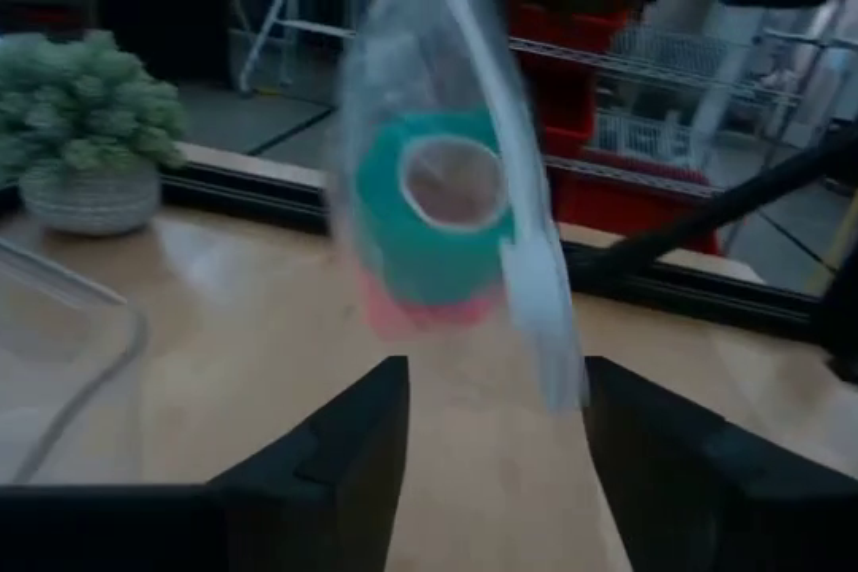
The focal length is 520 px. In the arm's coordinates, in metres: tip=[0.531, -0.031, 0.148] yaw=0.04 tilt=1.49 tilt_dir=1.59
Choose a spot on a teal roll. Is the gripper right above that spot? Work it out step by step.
Teal roll: pixel (444, 200)
Where the gripper would land: (495, 380)
Offset right in the picture ~ -0.017 m
Offset up in the picture ~ 0.035 m
Picture right, in the arm's axes = (cos(yaw), sin(yaw)) = (cos(0.04), sin(0.04)) = (0.999, 0.040)
Picture up, in the arm's axes = (-sin(yaw), cos(yaw)) = (-0.040, 0.999)
Move = offset right * picture right + offset up * picture up = -0.017 * (0.999, 0.040) + 0.035 * (-0.040, 0.999) = (-0.018, 0.034) m
Target = tip + move = (0.531, -0.031) + (-0.018, 0.034) = (0.513, 0.003) m
Length of the move = sqrt((-0.018)**2 + 0.034**2) = 0.038 m
Lined up (within 0.02 m)? 0.038 >= 0.02, so no
